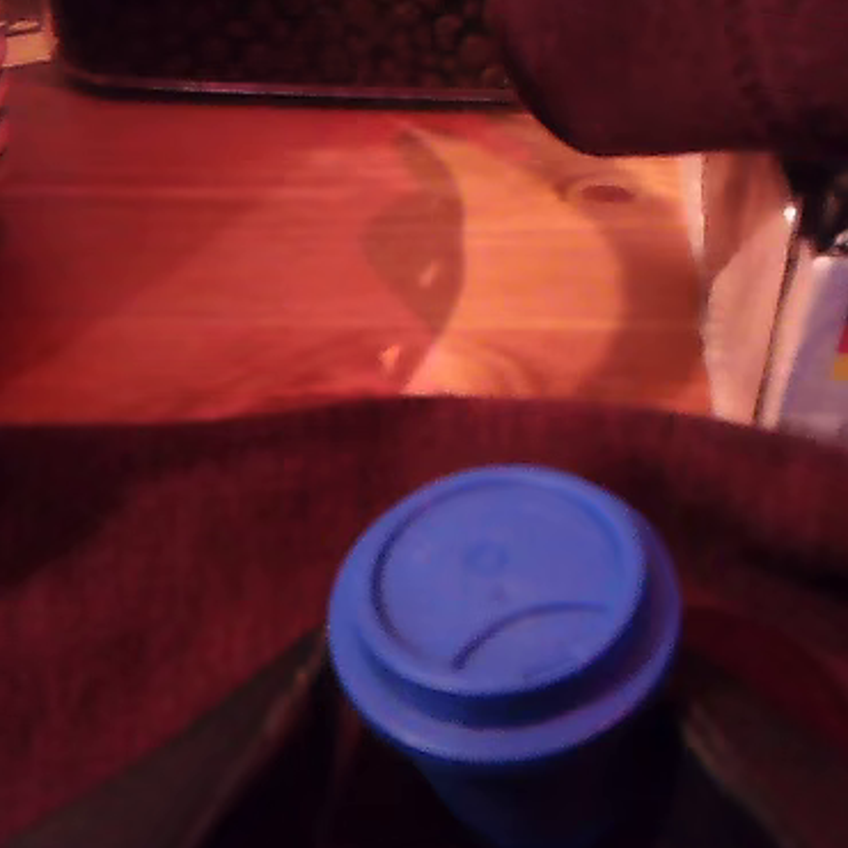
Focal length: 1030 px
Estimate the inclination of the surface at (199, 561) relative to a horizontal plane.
approx. 25 degrees

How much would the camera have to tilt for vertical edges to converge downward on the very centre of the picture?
approx. 47 degrees

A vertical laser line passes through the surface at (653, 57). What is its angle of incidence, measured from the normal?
approx. 85 degrees

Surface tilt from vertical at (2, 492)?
approx. 47 degrees

